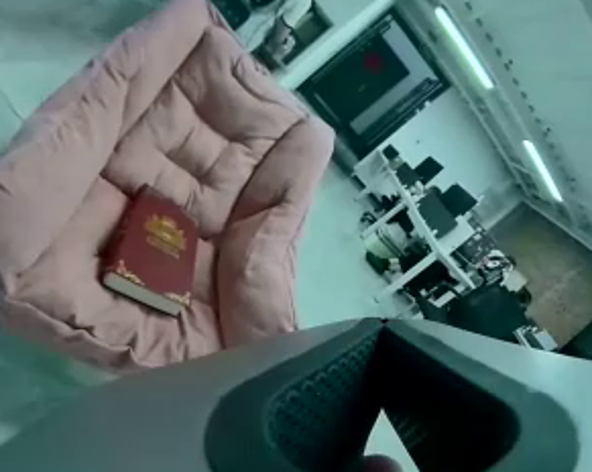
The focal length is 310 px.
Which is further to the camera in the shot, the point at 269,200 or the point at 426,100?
the point at 426,100

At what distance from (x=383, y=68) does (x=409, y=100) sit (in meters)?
0.679

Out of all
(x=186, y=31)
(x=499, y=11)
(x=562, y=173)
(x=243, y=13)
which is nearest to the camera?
(x=186, y=31)

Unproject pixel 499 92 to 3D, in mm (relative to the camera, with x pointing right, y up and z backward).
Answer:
(2485, 1733, -2969)

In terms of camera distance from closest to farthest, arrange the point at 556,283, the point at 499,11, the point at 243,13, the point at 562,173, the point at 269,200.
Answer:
the point at 269,200
the point at 243,13
the point at 499,11
the point at 562,173
the point at 556,283

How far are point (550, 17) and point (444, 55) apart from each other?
236.4 cm

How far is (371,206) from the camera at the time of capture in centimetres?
417.3

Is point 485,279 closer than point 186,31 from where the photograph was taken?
No

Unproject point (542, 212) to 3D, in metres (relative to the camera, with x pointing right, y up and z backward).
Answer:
(3.912, 0.213, -3.963)

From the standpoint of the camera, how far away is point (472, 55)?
2594 mm

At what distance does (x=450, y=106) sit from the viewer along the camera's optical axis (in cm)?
390.5

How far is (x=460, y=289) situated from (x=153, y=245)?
2.519m

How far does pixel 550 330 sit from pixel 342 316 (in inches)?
132.52

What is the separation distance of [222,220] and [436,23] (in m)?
4.141

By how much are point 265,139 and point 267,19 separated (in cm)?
131.0

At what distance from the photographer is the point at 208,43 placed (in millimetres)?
689

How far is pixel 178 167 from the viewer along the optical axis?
0.800m

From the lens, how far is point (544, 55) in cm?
195.1

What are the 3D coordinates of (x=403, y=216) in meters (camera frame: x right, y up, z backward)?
(1.231, 0.199, -3.414)

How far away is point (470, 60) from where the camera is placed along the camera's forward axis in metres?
2.652

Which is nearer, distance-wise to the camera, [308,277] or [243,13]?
[243,13]

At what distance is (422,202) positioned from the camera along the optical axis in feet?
9.274

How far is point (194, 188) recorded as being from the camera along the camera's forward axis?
822mm
